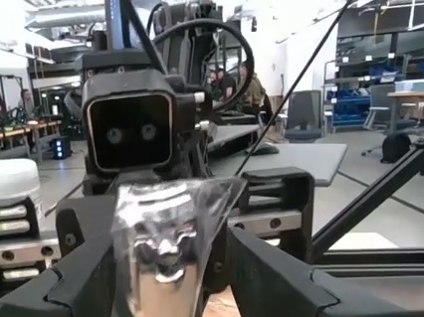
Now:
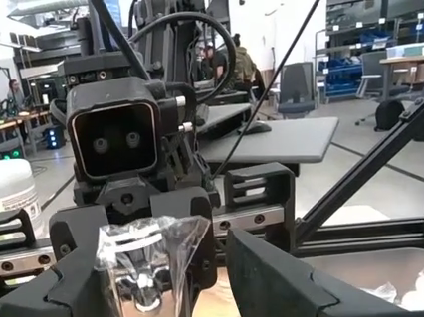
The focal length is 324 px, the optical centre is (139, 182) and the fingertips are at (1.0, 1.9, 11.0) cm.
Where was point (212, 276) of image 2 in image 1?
[223, 279]
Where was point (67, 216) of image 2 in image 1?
[75, 203]
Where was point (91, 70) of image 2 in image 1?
[110, 64]
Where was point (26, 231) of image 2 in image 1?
[30, 219]
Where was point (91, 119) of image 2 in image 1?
[107, 108]
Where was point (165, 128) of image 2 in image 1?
[182, 124]
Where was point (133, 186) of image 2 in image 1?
[146, 179]
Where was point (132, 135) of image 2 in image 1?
[148, 128]
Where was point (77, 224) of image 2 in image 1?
[84, 213]
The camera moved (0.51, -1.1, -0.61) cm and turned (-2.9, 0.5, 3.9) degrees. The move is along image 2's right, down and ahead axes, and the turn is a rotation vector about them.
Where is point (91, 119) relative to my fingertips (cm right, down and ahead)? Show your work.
Same point in image 1: (107, 108)
Lens distortion: small
Without the rotation = (107, 108) rotated by (2.9, -0.5, -3.9) degrees = (98, 93)
Disparity in y = 93 − 119 = -26 px
Pixels from centre = 93 − 182 = -89 px
Depth = (focal length × move down − pixels from centre × move ahead) / disparity = (324 × (-1.1) − (-89) × (-0.61)) / (-26) = (-356.4 − 54.29) / (-26) = -410.69 / (-26) = 15.8 cm
Right of the camera = (x − centre x) × depth / focal length = (91 − 139) × 15.8 / 324 = -2.3 cm
Down from the camera = (y − centre y) × depth / focal length = (119 − 182) × 15.8 / 324 = -3.1 cm
From the fingertips = (right, down, depth) − fingertips = (-2.3, -3.1, 15.8) − (1.0, 1.9, 11.0) = (-3.3, -5.0, 4.8) cm
If I closed now, would that point be between the fingertips? no
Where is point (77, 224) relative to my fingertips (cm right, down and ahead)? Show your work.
Same point in image 1: (84, 213)
Lens distortion: small
Without the rotation = (84, 213) rotated by (2.9, -0.5, -3.9) degrees = (83, 200)
Disparity in y = 200 − 224 = -24 px
Pixels from centre = 200 − 182 = 18 px
Depth = (focal length × move down − pixels from centre × move ahead) / disparity = (324 × (-1.1) − 18 × (-0.61)) / (-24) = (-356.4 − (-10.98)) / (-24) = -345.42 / (-24) = 14.4 cm
Right of the camera = (x − centre x) × depth / focal length = (77 − 139) × 14.4 / 324 = -2.8 cm
Down from the camera = (y − centre y) × depth / focal length = (224 − 182) × 14.4 / 324 = 1.9 cm
From the fingertips = (right, down, depth) − fingertips = (-2.8, 1.9, 14.4) − (1.0, 1.9, 11.0) = (-3.8, 0.0, 3.4) cm
If I closed now, would that point be between the fingertips? no
